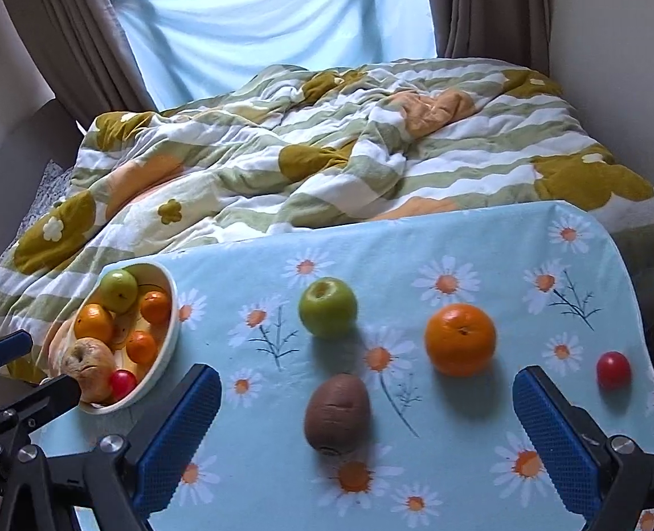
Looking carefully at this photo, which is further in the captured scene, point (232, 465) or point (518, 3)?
point (518, 3)

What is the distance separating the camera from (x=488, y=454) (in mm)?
216

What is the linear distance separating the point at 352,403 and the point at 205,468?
15.5cm

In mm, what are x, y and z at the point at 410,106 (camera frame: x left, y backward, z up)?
(-201, -796, 401)

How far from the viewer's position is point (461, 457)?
221 mm

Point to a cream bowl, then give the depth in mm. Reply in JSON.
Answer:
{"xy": [171, 332], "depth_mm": 324}

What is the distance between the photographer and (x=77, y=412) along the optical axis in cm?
33.1

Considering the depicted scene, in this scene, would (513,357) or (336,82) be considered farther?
(336,82)

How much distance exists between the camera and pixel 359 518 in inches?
8.37

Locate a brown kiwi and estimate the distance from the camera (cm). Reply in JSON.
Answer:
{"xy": [338, 413], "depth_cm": 23.7}

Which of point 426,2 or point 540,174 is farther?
point 426,2

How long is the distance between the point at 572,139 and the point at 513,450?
68.1 centimetres

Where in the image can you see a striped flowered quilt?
(340, 155)

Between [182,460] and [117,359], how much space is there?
353mm

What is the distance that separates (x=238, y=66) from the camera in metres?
1.358

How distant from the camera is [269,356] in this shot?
321mm

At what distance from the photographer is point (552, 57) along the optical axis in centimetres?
91.7

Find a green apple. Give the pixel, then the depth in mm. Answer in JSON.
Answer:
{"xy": [327, 307], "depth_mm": 284}

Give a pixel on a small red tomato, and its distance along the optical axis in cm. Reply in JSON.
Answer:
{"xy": [614, 370], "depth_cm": 19.9}

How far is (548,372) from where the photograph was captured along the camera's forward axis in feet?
0.782

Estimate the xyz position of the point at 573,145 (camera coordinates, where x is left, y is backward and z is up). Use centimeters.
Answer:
(-51.2, -57.2, 25.9)

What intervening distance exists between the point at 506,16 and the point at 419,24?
0.380m
